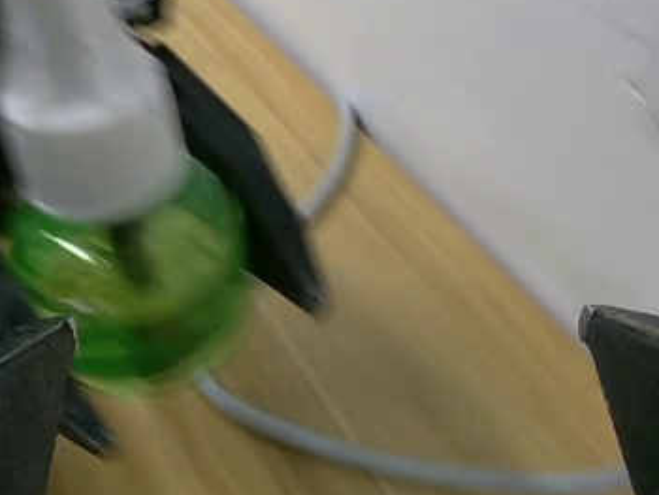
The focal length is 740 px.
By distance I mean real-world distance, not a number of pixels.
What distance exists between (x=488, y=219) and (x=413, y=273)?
0.051 m

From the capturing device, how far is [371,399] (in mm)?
283

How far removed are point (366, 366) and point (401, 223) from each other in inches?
3.22

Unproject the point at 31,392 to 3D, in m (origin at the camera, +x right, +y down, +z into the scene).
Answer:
(-0.035, 0.017, 0.083)

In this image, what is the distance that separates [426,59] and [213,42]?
0.161m

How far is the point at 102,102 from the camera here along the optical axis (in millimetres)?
120

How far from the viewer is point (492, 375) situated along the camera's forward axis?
0.289 meters

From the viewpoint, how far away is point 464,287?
1.052 feet

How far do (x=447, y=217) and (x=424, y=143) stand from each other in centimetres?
5.7

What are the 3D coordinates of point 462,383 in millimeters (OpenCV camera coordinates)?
(51, 53, 287)

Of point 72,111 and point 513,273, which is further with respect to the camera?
point 513,273

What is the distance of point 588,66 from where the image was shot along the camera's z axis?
0.274 m

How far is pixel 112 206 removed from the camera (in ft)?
0.415

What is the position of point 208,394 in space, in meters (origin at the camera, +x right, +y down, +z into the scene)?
(-0.048, 0.058, 0.283)

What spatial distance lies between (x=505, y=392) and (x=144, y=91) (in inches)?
8.07

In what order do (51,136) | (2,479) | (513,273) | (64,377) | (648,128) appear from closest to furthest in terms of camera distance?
(2,479)
(64,377)
(51,136)
(648,128)
(513,273)

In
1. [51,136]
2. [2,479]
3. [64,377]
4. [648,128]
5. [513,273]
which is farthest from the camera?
[513,273]

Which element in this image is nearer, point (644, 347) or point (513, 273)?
point (644, 347)

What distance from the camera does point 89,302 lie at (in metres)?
0.134

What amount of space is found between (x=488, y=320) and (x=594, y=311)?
0.205m

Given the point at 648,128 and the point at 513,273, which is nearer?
the point at 648,128

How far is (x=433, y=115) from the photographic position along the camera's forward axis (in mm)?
383

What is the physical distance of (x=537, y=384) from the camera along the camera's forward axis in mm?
285
